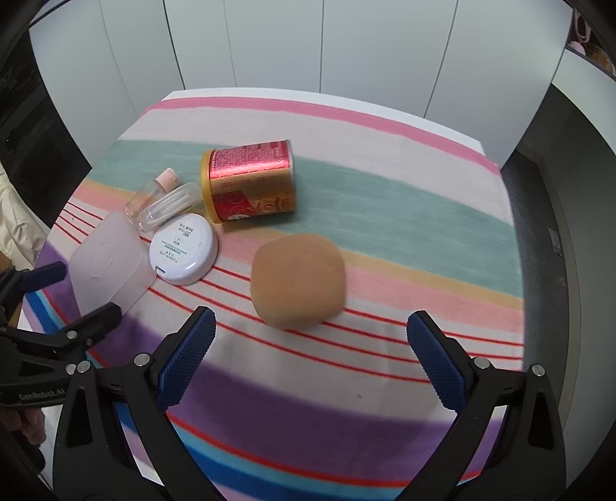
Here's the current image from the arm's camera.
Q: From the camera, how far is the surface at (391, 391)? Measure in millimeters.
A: Maybe 124 mm.
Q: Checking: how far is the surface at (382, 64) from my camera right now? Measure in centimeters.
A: Somewhere near 68.7 cm.
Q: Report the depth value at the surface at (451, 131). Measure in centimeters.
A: Estimated at 26.2 cm.
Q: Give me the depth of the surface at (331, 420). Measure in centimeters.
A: Close to 11.6 cm.
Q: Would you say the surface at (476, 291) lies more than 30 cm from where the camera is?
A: no
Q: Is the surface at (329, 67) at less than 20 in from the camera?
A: no
